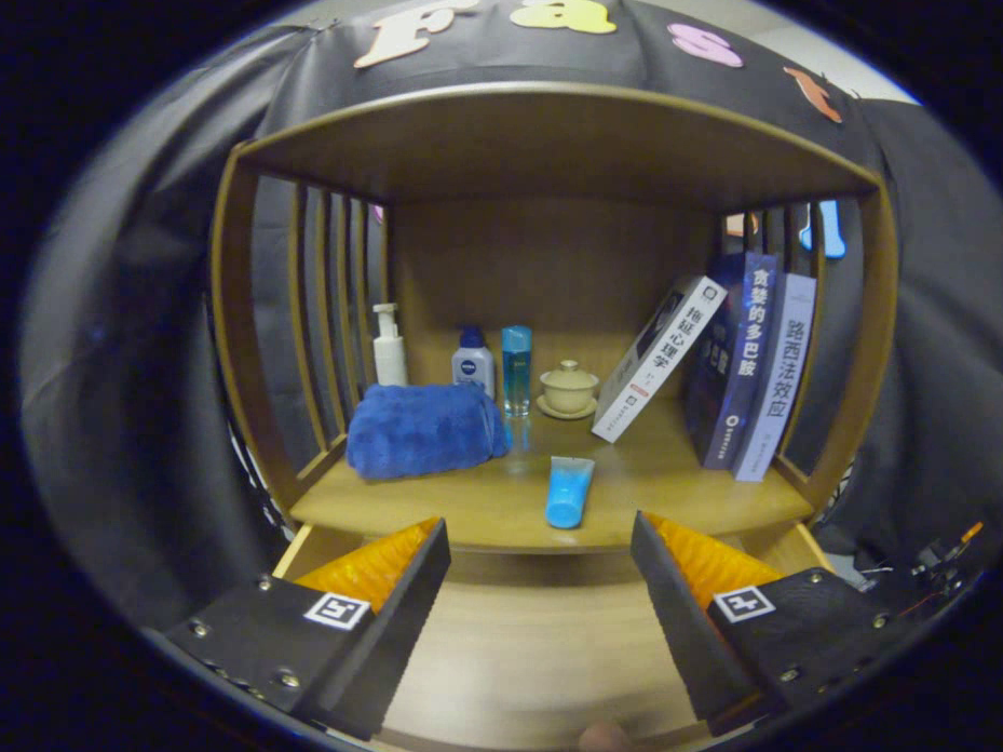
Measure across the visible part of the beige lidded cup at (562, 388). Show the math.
Real size ≈ 7.6 cm
Opposite edges: (541, 384), (595, 395)
Size in pixels = √((595 − 541)² + (395 − 384)²) = 55 px
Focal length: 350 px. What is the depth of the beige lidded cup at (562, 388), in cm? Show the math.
Depth = focal length × real size / size in pixels = 350 × 7.6 / 55 = 48.4 cm
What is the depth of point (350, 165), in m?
0.25
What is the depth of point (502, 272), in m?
0.52
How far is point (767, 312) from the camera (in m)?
0.29
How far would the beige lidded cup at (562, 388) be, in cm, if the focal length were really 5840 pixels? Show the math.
Depth = focal length × real size / size in pixels = 5840 × 7.6 / 55 = 807.0 cm
